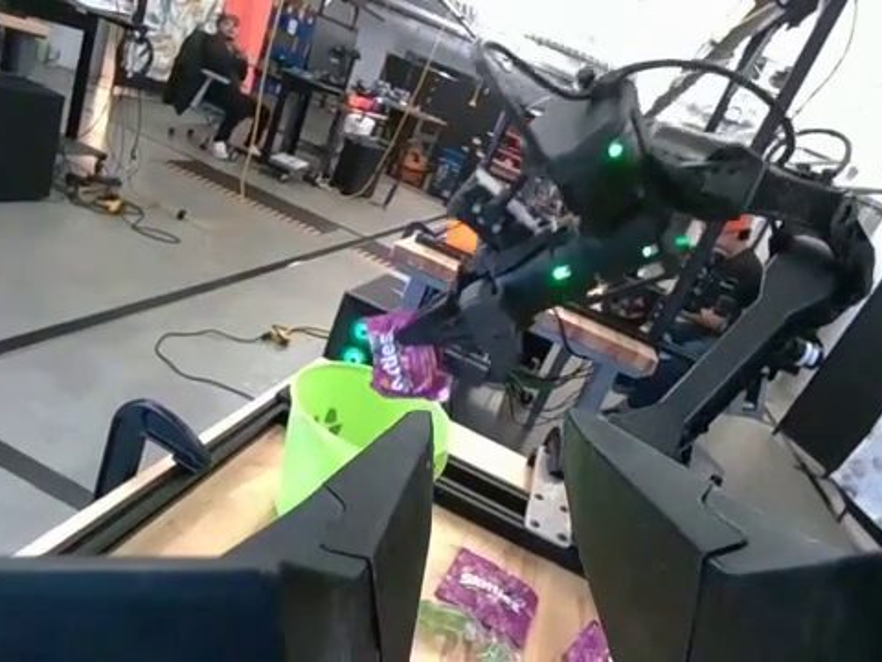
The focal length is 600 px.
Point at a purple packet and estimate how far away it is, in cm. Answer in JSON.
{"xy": [489, 594], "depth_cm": 51.8}
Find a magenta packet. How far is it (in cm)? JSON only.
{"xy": [412, 376], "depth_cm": 47.5}
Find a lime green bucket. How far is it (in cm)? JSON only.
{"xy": [342, 414], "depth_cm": 57.8}
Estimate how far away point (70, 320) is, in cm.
228.9
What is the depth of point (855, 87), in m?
4.045
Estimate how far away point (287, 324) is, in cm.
301.4
